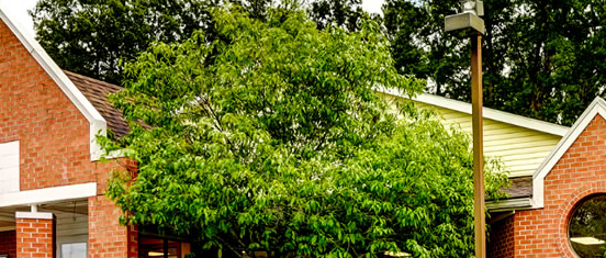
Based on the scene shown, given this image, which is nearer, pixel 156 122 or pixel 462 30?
pixel 462 30

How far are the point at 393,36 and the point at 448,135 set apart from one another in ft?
69.4

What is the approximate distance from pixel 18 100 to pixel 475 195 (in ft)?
32.5

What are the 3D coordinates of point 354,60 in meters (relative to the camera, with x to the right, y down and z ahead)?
(0.86, -1.14, 15.24)

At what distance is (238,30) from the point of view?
16224 mm

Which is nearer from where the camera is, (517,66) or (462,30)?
(462,30)

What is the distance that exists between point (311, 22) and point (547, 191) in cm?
521

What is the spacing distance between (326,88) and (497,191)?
12.6 ft

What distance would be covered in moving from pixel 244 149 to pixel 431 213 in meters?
3.32

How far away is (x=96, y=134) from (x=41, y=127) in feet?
5.09

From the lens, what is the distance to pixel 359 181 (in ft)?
46.6

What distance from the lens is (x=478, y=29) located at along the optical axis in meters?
11.7

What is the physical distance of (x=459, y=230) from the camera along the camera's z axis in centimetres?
1580

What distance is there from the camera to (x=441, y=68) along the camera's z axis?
113ft

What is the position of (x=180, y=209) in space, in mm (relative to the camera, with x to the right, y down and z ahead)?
(-1997, 1316, 14855)

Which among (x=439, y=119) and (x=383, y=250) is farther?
(x=439, y=119)

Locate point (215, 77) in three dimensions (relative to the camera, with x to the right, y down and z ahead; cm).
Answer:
(-151, -89, 1590)

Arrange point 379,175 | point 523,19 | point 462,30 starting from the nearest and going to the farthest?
point 462,30
point 379,175
point 523,19

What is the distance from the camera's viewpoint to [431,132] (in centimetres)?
1612

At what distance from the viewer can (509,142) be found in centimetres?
2032

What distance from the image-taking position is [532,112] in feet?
113

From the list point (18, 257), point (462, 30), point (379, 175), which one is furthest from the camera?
point (18, 257)

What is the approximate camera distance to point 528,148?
790 inches
